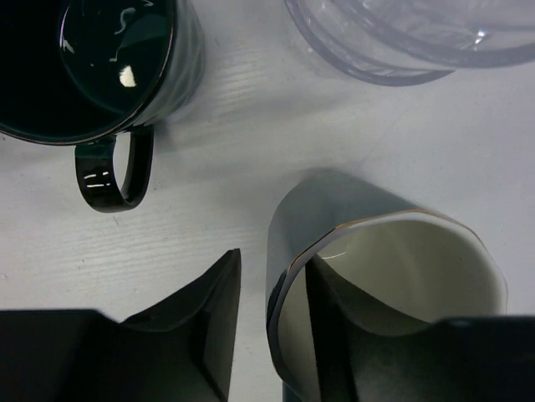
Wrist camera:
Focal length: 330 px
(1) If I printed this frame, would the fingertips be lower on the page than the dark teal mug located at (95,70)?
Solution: yes
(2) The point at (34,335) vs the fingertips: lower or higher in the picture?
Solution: lower
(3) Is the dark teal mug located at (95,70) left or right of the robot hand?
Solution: left
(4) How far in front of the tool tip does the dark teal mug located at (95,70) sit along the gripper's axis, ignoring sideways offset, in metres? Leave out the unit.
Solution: 0.085
